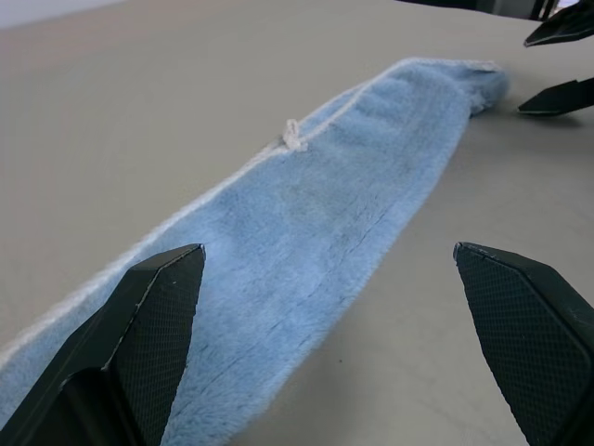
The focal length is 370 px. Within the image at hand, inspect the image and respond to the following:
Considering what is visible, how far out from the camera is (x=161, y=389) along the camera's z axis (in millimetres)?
73

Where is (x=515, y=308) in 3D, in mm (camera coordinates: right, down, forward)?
(46, 18, 76)

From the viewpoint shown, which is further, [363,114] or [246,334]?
[363,114]

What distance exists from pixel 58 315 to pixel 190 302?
0.10m

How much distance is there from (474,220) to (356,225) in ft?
0.21

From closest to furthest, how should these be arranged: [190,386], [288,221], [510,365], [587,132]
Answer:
[510,365], [190,386], [288,221], [587,132]

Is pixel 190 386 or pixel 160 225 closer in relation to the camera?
pixel 190 386

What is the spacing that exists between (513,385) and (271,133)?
22.2cm

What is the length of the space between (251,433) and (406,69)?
0.971ft

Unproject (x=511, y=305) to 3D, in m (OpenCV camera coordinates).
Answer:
(0.046, 0.017, 0.078)

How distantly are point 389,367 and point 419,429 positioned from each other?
2.3cm

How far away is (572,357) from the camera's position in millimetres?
60

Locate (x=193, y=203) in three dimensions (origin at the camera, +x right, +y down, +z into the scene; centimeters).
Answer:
(-5.8, -1.2, 20.7)

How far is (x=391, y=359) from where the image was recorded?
5.61 inches

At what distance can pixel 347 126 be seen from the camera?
260 millimetres

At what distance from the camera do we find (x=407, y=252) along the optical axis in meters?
0.18

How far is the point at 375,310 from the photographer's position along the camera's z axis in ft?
0.51

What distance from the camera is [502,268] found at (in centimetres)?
8.1

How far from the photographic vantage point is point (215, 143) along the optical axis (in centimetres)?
25.8

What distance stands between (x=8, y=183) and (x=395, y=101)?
10.84 inches

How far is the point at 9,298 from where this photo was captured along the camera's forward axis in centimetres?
16.6

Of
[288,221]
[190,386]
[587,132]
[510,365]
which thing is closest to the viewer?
[510,365]

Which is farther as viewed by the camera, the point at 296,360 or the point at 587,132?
the point at 587,132
